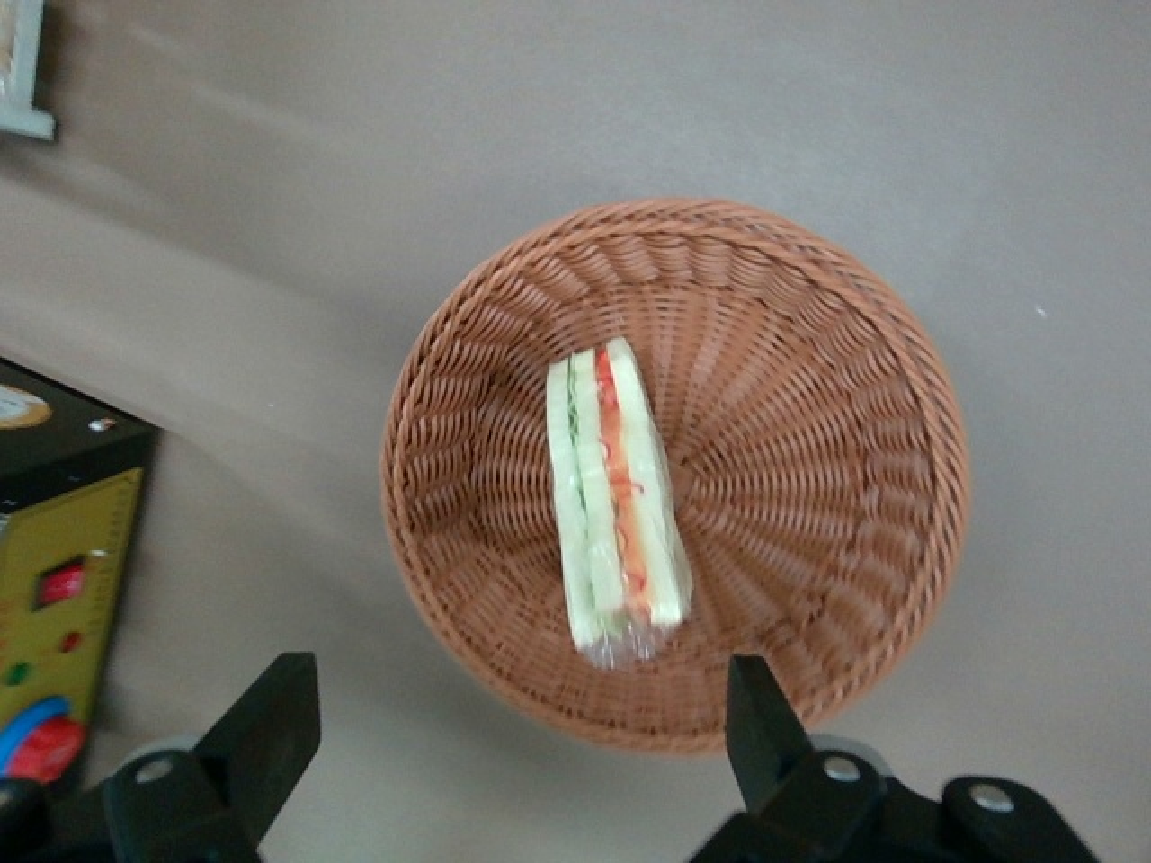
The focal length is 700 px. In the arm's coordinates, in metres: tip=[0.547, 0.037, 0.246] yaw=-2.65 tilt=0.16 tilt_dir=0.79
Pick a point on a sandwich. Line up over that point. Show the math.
Sandwich: pixel (615, 500)
Where the gripper would land: (603, 484)
Offset right in the picture ≈ 0.006 m
Offset up in the picture ≈ -0.006 m
Picture right, in the arm's axes = (cos(yaw), sin(yaw)) = (cos(-2.65), sin(-2.65)) = (-0.882, -0.472)
Picture up, in the arm's axes = (-sin(yaw), cos(yaw)) = (0.472, -0.882)
Move = offset right × picture right + offset up × picture up = 0.006 × (-0.882, -0.472) + (-0.006) × (0.472, -0.882) = (-0.008, 0.002) m
New position = tip + move = (0.547, 0.037) + (-0.008, 0.002) = (0.539, 0.039) m
Length of the move = √((-0.008)² + 0.002²) = 0.008 m
Lined up already (within 0.02 m)? 0.008 < 0.02, so yes
